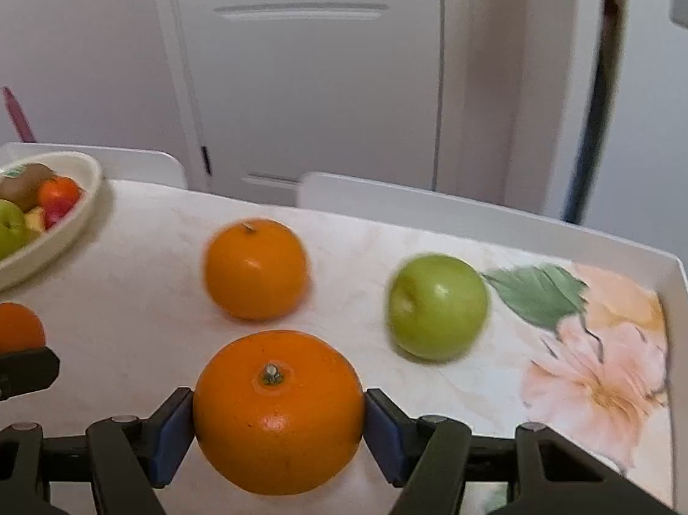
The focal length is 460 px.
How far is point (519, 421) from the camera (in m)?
0.186
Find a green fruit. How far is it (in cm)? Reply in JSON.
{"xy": [438, 295], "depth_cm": 19.8}
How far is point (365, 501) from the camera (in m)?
0.171
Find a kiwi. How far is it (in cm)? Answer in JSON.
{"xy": [22, 182], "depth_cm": 35.6}
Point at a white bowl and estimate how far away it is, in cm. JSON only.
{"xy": [80, 168], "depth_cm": 38.1}
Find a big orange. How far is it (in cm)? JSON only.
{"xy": [277, 400], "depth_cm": 11.2}
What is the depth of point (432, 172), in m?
1.122
